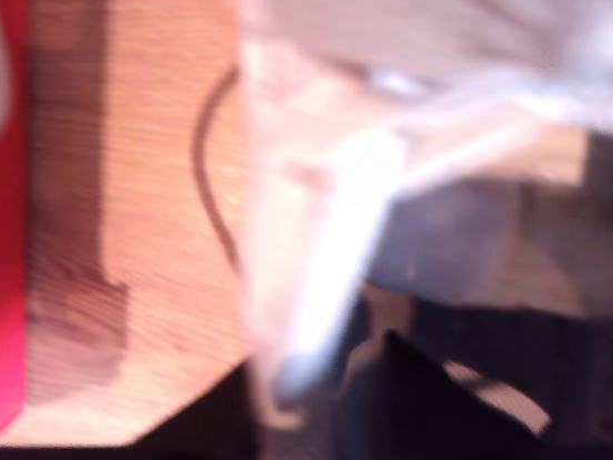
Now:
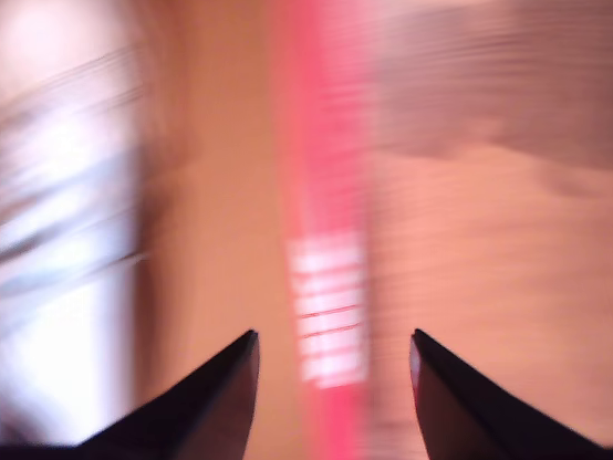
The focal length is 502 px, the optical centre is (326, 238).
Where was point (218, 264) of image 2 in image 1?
out of view
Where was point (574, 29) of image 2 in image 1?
out of view
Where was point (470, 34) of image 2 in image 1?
out of view
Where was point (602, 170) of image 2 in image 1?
out of view
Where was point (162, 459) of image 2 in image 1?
on the gripper
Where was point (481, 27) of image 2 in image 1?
out of view
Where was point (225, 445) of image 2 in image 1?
on the gripper
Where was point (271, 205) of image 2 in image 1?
out of view
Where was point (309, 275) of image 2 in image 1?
out of view
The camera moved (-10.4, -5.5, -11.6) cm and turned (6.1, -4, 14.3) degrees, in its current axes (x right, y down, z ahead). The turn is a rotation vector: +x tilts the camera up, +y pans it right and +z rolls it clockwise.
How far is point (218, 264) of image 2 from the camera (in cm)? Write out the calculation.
Same point in image 1: out of view, so can't triangulate
Estimated depth: about 28.7 cm
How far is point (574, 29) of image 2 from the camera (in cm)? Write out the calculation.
Same point in image 1: out of view, so can't triangulate
Estimated depth: about 23.4 cm
